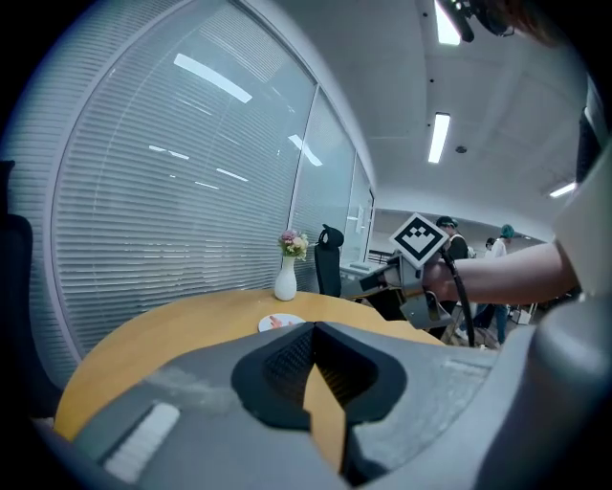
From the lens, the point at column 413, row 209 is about 3.0 m away.
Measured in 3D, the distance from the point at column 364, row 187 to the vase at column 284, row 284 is 2.5 m.
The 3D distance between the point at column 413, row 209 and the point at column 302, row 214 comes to 3.3 m.
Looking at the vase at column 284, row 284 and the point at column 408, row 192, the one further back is the point at column 408, row 192.
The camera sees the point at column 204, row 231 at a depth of 0.5 m.
